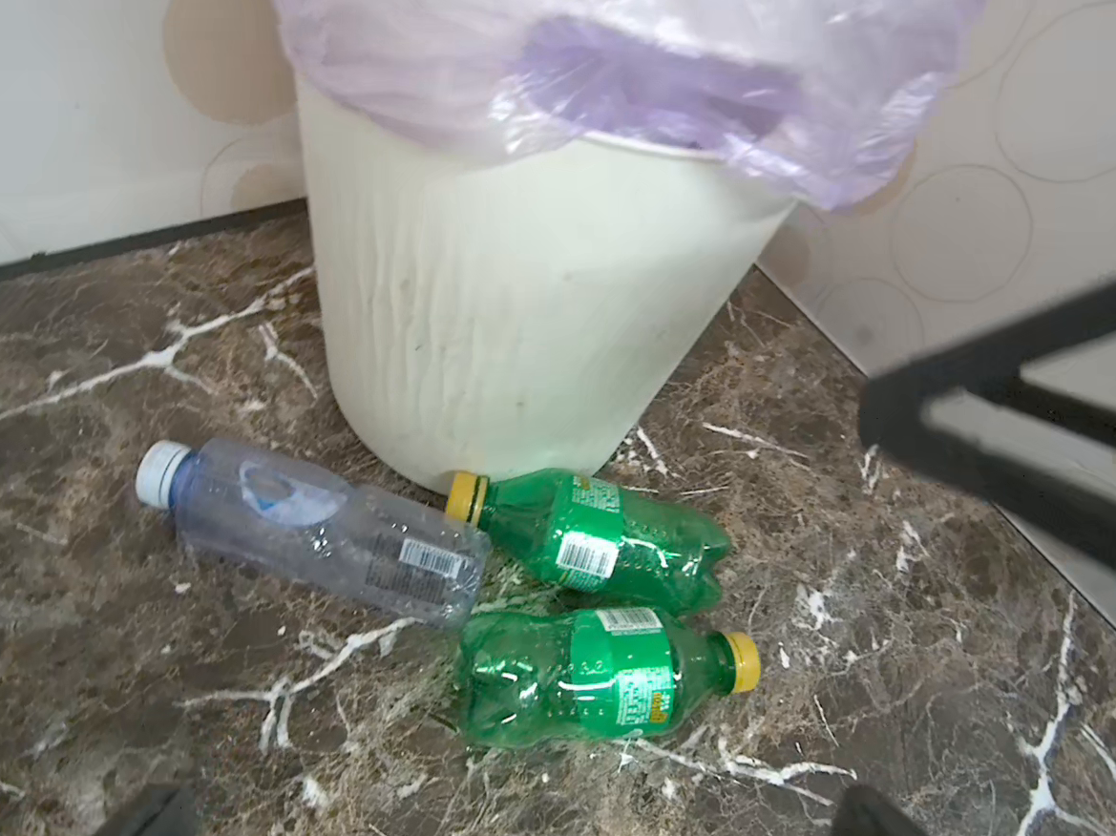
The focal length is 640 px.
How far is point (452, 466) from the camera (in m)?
0.370
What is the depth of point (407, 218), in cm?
24.6
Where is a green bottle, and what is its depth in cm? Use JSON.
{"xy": [615, 672], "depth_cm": 30.4}
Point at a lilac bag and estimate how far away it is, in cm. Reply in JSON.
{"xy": [748, 24], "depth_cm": 16.4}
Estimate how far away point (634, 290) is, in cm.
25.6
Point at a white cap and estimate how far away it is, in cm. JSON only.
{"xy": [169, 453], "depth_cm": 33.1}
